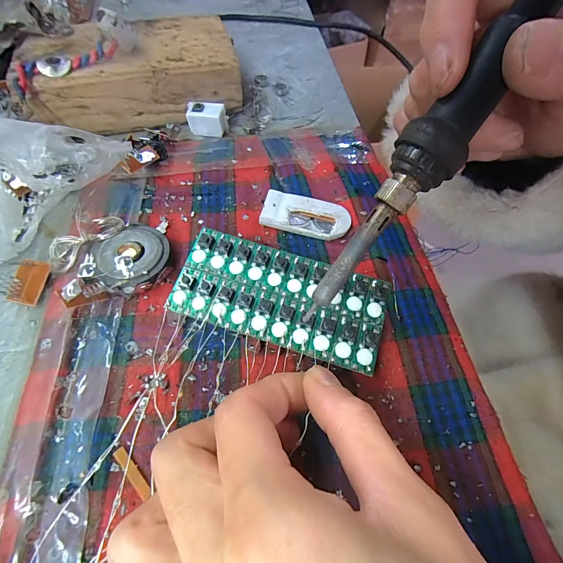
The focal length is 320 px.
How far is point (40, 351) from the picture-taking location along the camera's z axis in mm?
141

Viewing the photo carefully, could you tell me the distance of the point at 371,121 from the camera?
978mm

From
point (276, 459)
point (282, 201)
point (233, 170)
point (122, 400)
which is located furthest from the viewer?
point (233, 170)

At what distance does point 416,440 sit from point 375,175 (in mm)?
163

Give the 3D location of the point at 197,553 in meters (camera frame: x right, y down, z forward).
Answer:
(-0.020, 0.065, 0.076)

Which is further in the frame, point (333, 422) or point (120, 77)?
point (120, 77)

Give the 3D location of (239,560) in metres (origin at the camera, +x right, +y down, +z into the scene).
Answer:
(-0.008, 0.053, 0.060)

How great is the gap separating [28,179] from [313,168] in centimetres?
16.2

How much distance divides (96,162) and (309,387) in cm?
16.1

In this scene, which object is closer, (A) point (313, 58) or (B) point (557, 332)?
(B) point (557, 332)

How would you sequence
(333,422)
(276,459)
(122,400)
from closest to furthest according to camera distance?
(276,459) < (333,422) < (122,400)

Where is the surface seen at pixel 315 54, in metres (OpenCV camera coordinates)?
(0.033, -0.221, 0.312)

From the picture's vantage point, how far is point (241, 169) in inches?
8.33

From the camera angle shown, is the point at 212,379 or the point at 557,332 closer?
the point at 212,379

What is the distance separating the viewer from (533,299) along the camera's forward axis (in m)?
0.273

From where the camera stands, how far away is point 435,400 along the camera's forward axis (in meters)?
0.139

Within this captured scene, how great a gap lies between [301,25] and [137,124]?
232 millimetres

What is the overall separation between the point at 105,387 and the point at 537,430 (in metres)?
0.268

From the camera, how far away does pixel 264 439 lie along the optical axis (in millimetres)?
85

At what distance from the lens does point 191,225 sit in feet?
0.613

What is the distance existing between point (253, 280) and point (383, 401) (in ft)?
0.257

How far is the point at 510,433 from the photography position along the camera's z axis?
0.221 m

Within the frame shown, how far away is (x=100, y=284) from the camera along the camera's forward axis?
0.496ft
